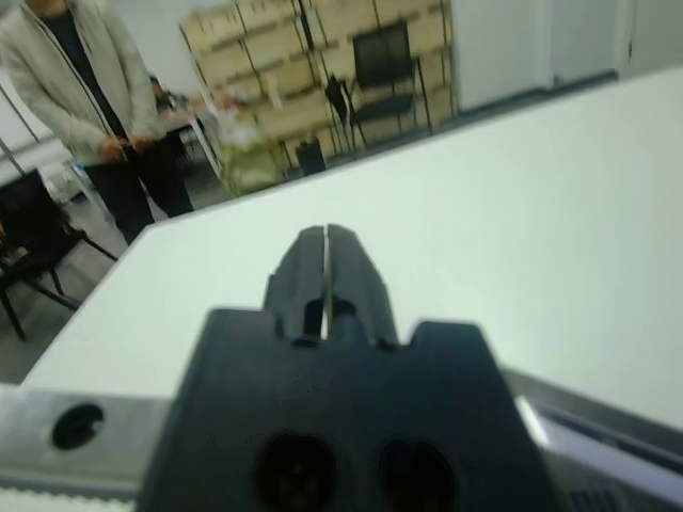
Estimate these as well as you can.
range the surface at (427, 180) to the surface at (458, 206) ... 3.7 inches
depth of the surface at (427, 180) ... 18.5 inches
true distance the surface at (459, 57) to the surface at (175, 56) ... 104.1 inches
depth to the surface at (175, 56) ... 122.4 inches
